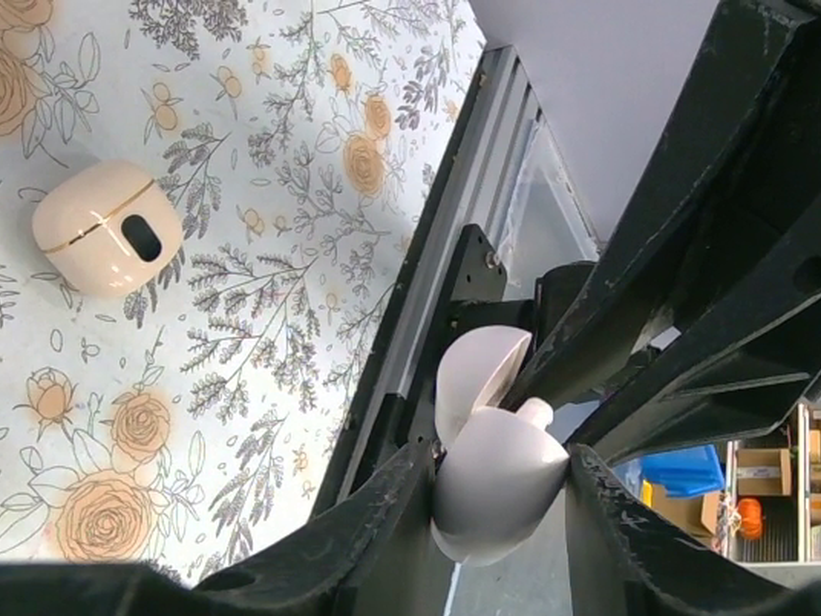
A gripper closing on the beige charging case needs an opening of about five centimetres.
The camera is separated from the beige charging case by twenty-five centimetres.
